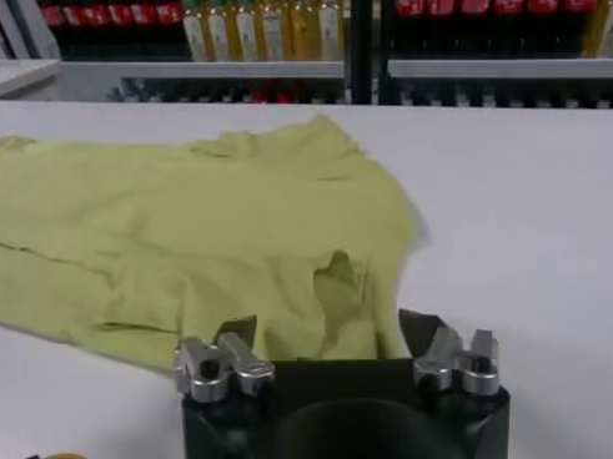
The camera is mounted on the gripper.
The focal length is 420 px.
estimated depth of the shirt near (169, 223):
0.379 m
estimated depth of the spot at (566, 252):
0.307 m
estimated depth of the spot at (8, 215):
0.411 m
